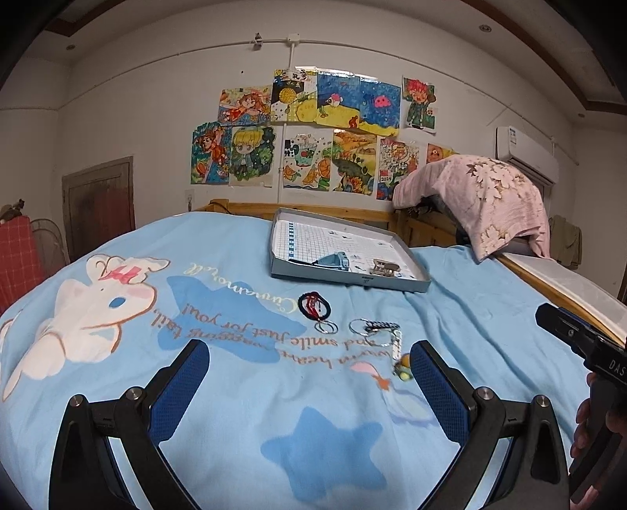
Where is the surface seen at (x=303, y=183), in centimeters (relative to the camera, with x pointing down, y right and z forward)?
(-50.2, -3.3, 128.9)

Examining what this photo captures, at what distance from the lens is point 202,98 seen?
104.6cm

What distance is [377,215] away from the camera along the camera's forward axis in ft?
4.36

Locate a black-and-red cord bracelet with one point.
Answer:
[315, 305]

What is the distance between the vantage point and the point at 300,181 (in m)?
1.28

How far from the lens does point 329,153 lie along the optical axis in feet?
4.03

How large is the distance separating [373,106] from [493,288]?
121.0 cm

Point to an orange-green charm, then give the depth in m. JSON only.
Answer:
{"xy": [403, 366], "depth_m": 0.261}

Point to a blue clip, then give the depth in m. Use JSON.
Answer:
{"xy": [333, 261], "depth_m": 0.479}

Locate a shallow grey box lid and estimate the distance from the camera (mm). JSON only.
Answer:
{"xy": [353, 279], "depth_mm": 454}

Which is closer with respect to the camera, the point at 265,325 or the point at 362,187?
the point at 265,325

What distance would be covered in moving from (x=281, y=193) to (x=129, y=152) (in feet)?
3.69

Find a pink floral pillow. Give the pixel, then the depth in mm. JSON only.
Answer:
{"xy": [481, 195], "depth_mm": 608}

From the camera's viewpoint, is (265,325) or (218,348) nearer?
(218,348)

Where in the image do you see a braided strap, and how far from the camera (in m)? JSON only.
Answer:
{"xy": [372, 328], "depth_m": 0.355}

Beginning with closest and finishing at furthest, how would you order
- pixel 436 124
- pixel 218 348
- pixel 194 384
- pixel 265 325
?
pixel 194 384, pixel 218 348, pixel 265 325, pixel 436 124

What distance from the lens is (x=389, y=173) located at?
50.28 inches

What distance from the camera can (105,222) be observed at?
1.28 m

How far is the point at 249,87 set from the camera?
3.436ft

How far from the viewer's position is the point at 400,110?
112.3 centimetres

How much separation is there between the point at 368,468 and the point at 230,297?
30.3cm

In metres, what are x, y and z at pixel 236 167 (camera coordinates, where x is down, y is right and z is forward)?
(-0.602, -0.416, 1.232)

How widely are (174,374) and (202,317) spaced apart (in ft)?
0.82
